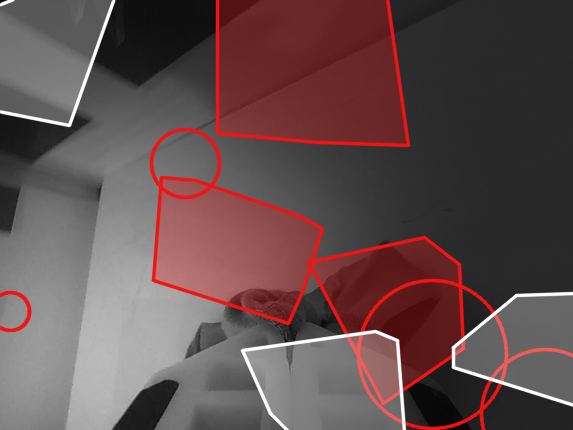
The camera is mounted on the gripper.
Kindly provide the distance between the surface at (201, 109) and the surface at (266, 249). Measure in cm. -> 25.8 centimetres.
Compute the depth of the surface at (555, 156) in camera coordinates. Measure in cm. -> 29.6 centimetres.
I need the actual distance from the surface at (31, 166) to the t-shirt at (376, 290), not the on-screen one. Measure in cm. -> 73.7 centimetres.
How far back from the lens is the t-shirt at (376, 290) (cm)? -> 32.7 centimetres.
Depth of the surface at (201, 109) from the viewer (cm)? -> 56.7 centimetres.
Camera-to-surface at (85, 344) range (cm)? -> 68.0 centimetres.
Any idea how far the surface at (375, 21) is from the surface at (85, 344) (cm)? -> 72.2 centimetres.
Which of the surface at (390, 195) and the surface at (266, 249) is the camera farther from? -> The surface at (266, 249).
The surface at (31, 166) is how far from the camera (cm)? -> 72.6 centimetres.
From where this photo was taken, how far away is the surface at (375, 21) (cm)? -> 41.2 centimetres.
